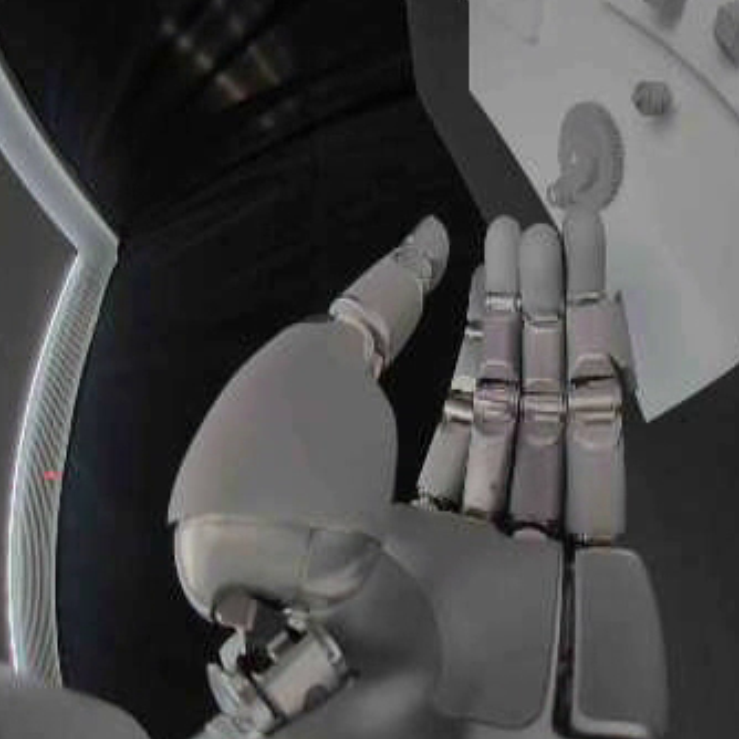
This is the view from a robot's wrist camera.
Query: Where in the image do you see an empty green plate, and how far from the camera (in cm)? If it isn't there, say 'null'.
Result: null
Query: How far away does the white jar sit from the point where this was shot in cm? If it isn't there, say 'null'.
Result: null
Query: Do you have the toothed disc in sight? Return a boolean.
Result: true
